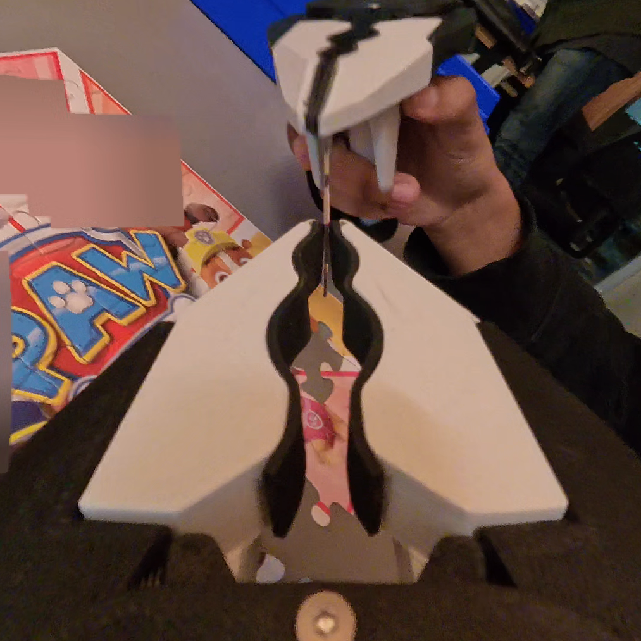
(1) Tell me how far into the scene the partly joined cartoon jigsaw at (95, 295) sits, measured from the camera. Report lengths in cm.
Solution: 20.4
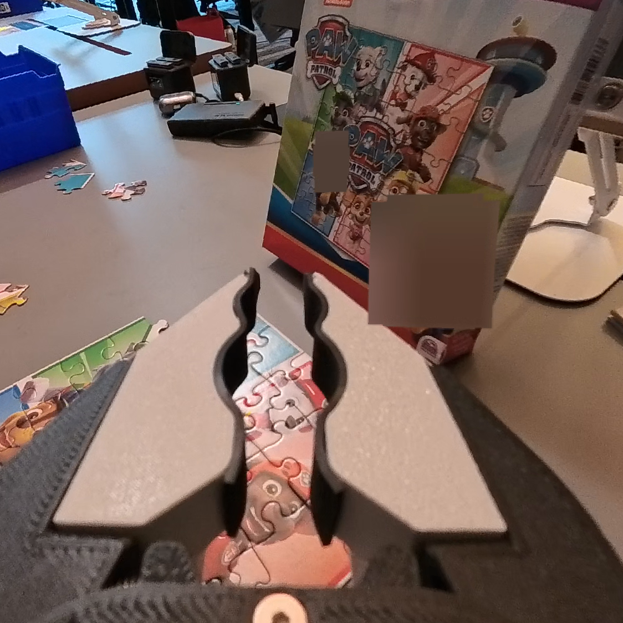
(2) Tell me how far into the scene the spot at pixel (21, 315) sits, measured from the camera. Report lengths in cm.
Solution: 34.6
